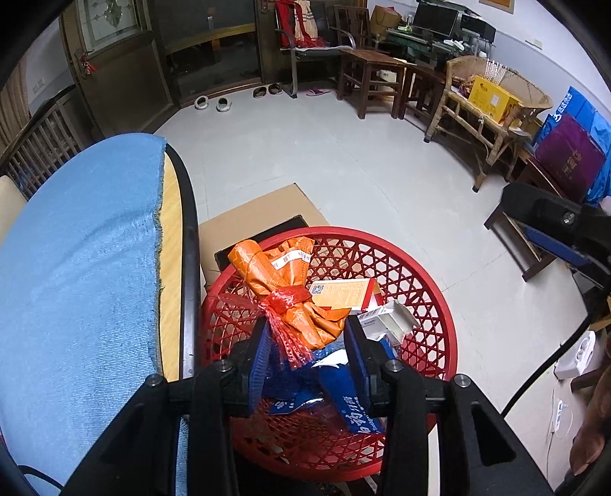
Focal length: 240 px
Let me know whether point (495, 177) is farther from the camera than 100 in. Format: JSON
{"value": false}
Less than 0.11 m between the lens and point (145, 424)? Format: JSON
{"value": true}
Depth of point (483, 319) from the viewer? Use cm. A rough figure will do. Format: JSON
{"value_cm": 73}
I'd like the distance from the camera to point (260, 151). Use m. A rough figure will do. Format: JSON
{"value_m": 1.24}
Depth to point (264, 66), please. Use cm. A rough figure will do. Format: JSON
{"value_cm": 167}
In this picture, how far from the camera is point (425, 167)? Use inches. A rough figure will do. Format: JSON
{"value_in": 46}
